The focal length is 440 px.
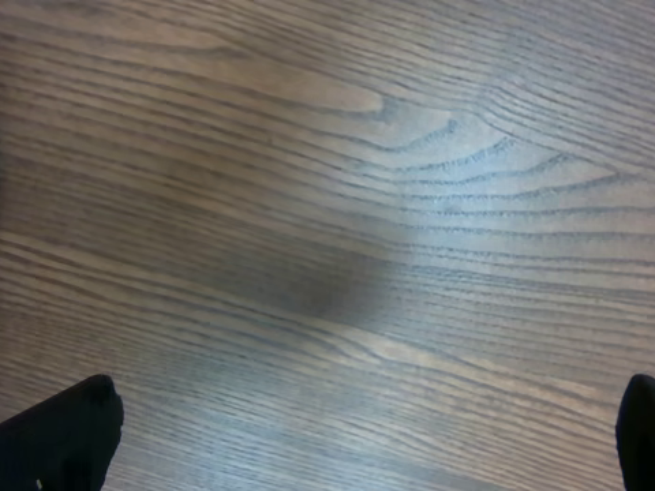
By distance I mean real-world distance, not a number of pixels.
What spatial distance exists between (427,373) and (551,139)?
14.3cm

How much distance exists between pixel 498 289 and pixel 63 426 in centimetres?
21.5

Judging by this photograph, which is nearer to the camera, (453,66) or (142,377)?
(453,66)

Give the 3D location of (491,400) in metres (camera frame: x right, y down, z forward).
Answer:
(0.094, 0.089, 0.250)

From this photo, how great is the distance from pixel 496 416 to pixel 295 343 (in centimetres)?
12.4

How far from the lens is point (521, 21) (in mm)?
219

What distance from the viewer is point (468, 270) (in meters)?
0.239

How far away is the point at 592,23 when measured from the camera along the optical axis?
0.219 m

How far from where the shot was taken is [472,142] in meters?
0.228

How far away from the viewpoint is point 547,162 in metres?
0.230

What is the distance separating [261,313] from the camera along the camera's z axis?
0.243 metres

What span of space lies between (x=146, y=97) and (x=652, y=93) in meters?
0.261

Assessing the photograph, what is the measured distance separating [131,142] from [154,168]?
17mm

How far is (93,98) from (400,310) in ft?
0.634

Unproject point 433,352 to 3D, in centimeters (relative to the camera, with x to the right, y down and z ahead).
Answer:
(5.9, 6.0, 24.6)

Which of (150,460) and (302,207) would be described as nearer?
(302,207)

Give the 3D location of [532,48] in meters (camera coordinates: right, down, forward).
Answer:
(0.105, -0.100, 0.221)

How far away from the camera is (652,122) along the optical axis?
0.741ft

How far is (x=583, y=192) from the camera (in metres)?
0.232

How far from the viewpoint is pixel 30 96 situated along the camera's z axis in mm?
227

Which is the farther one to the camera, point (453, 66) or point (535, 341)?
point (535, 341)
